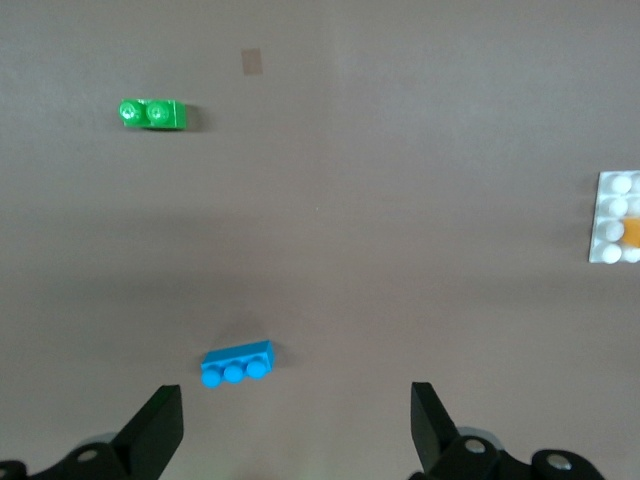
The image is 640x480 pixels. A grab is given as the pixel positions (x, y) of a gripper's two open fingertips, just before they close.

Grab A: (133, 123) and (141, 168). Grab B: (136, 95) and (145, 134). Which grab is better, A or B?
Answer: B

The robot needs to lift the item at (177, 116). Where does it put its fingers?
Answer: [[154, 93], [158, 135]]

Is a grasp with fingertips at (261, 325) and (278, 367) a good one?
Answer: No

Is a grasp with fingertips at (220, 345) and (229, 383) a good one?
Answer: Yes

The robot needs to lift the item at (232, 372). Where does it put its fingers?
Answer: [[238, 341], [252, 380]]

